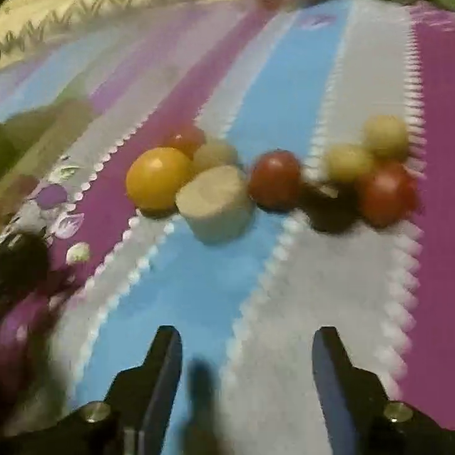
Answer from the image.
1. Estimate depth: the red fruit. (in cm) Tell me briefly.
Roughly 17.1cm.
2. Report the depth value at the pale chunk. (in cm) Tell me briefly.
Looks like 16.6cm.
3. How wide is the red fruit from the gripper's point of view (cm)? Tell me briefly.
Just about 2.6cm.
